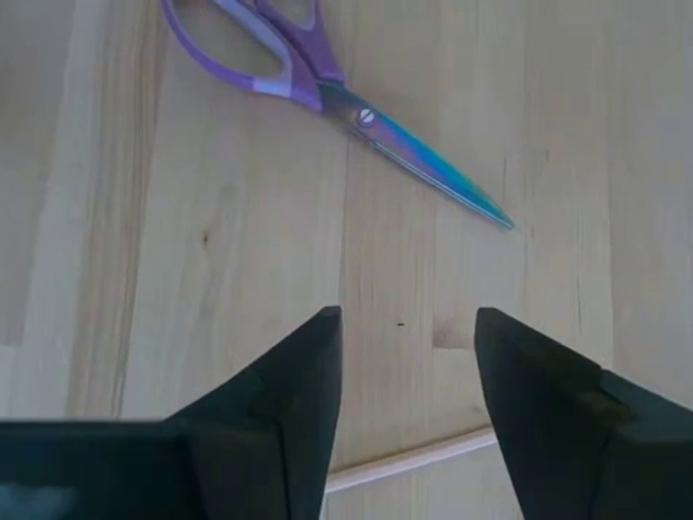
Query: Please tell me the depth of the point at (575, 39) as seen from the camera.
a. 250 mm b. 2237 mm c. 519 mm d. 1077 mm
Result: a.
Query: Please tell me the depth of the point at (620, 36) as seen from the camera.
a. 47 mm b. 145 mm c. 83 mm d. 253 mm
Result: d.
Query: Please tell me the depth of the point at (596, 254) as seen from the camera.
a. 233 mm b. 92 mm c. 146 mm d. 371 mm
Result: a.
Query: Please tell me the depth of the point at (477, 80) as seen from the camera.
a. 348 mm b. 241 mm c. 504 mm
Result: b.
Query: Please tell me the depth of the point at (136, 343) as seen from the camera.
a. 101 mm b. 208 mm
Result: b.
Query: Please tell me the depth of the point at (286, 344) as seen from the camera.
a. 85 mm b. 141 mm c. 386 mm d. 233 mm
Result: a.
